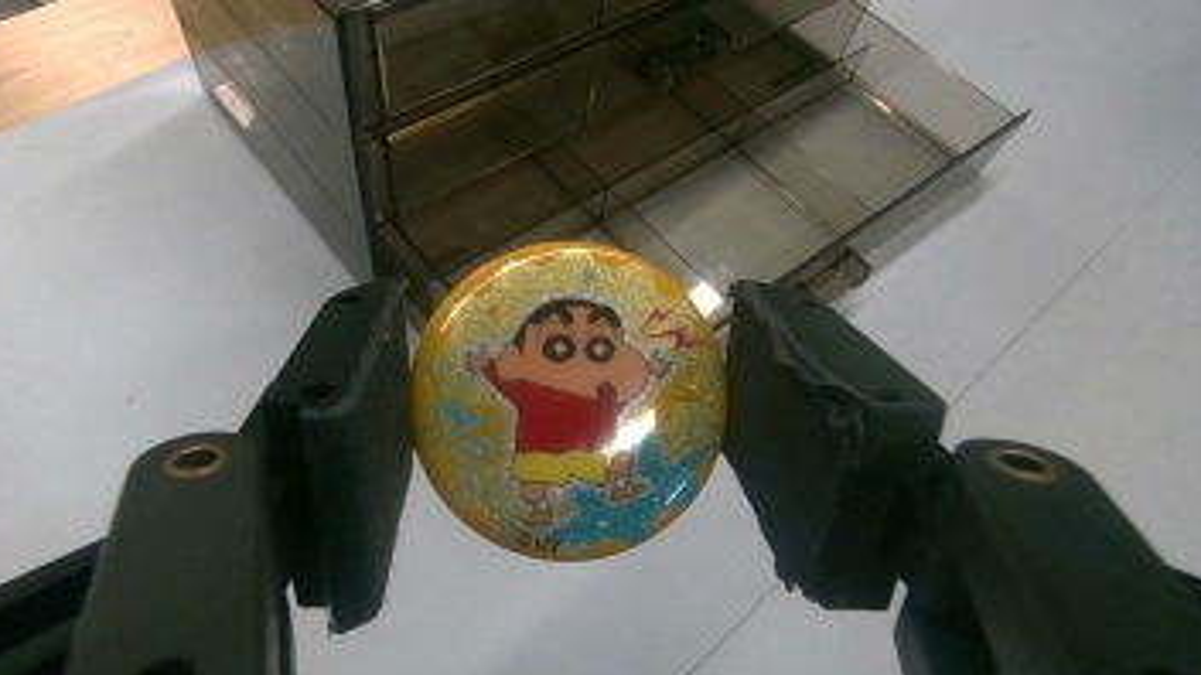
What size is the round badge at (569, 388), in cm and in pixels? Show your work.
Actual size ≈ 4.5 cm
Endpoints: (569, 243), (569, 557)
Apparent size = 557 − 243 = 314 px
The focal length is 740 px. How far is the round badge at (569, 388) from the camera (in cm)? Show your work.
Depth = focal length × actual size ÷ apparent size = 740 × 4.5 ÷ 314 = 10.6 cm
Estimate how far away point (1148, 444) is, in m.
0.236
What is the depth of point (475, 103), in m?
0.200
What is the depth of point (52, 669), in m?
0.068
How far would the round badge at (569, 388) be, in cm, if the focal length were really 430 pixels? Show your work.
Depth = focal length × actual size ÷ apparent size = 430 × 4.5 ÷ 314 = 6.2 cm
